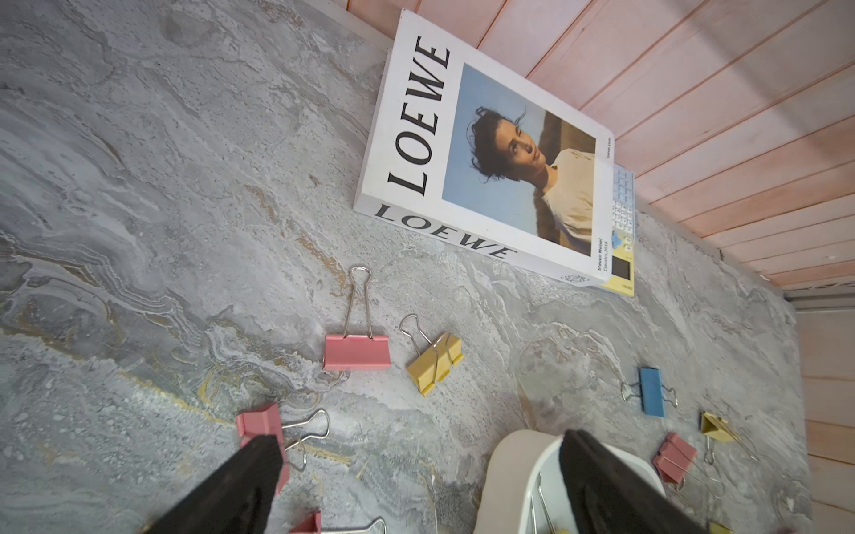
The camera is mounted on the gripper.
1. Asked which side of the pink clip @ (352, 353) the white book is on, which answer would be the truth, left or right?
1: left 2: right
2
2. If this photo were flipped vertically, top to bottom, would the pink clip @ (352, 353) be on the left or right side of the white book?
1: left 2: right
1
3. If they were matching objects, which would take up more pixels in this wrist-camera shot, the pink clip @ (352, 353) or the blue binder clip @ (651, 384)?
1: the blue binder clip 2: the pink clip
2
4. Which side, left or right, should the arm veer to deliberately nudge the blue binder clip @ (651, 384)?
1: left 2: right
2
